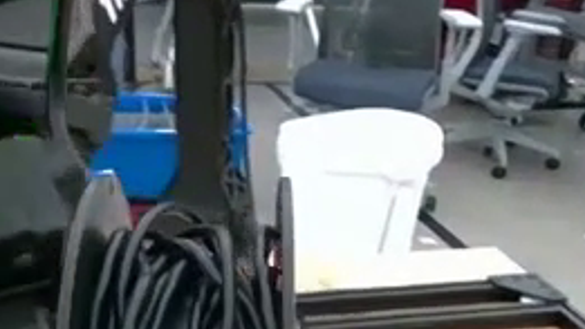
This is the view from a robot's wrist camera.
how far between point [503, 144] and point [420, 236]
In m, please. Roughly is fine. Tell me briefly. About 1.1 m, straight-line.
Relative to the camera, is point [444, 285] farther off than point [503, 144]? No.
How far into the scene is point [420, 236], counting from the camera? In m, please. Roughly is fine. Tell me briefly. About 2.9 m.
What is the distance between the camera and point [458, 222]? In m, please. Roughly is fine. Tell me briefly. Point [458, 222] sits about 3.0 m away.
i need the depth for point [50, 79]
In m, please. Roughly is fine. Tell me briefly. I'd estimate 0.3 m.
Estimate depth: point [335, 224]. In m, please. Roughly is fine. Tell me briefly. That's 1.9 m.
Point [335, 224] from point [444, 285], distance? In m, please. Roughly is fine. Tell me briefly. 1.1 m or so.
